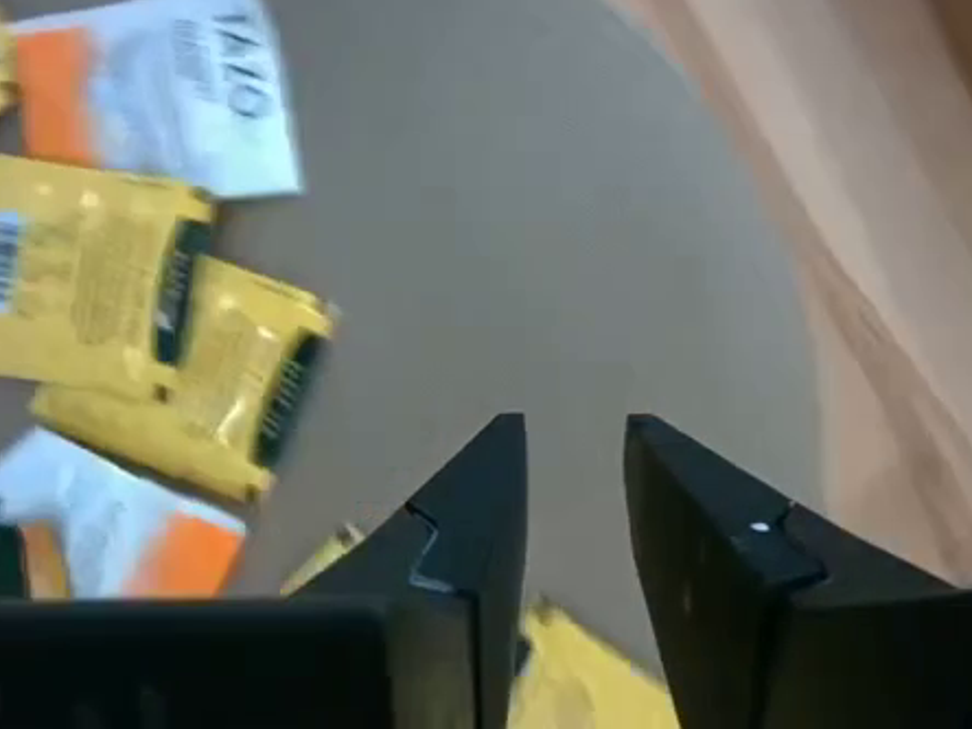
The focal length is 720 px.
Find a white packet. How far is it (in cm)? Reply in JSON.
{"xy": [198, 77], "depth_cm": 21.6}
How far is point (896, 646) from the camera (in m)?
0.045
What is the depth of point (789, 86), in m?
0.241
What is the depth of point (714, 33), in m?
0.241
